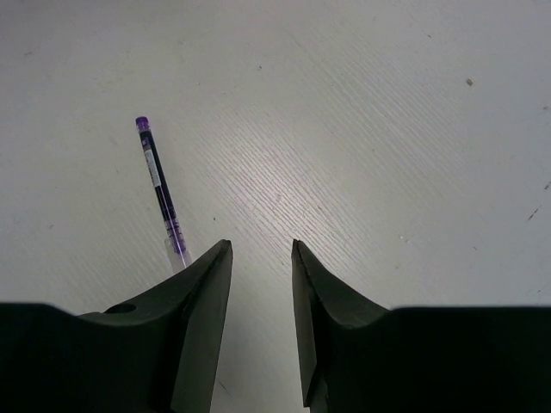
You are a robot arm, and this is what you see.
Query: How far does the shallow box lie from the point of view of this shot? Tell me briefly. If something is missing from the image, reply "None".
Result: None
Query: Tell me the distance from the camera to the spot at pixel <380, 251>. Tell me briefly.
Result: The depth is 26.5 centimetres.
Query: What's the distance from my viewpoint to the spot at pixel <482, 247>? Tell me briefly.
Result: Approximately 27.3 centimetres.
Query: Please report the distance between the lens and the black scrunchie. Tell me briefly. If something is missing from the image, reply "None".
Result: None
